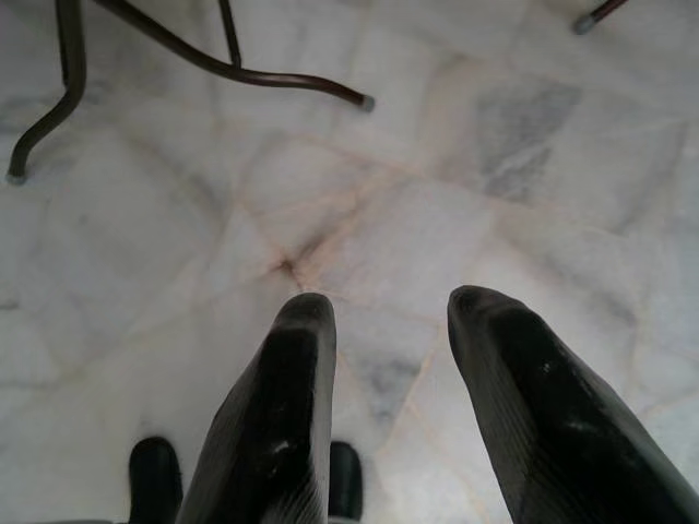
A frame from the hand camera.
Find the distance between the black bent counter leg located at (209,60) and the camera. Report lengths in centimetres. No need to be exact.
Maybe 66 centimetres.
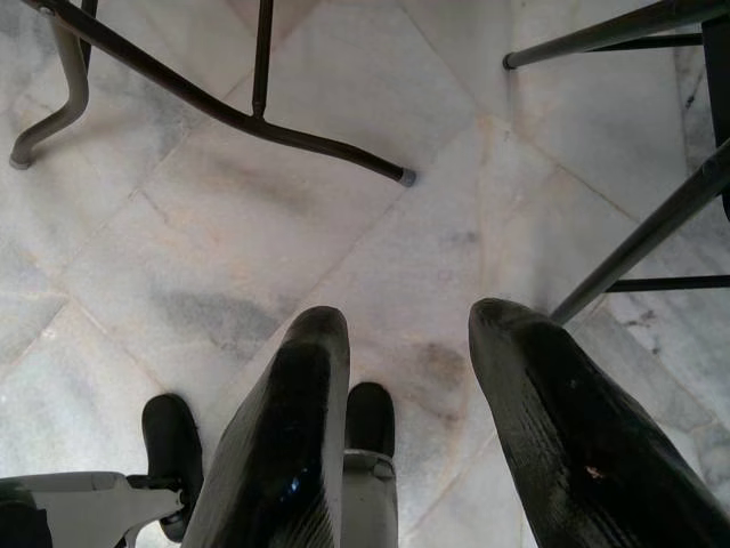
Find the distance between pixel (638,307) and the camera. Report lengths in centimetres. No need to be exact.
Maybe 65 centimetres.
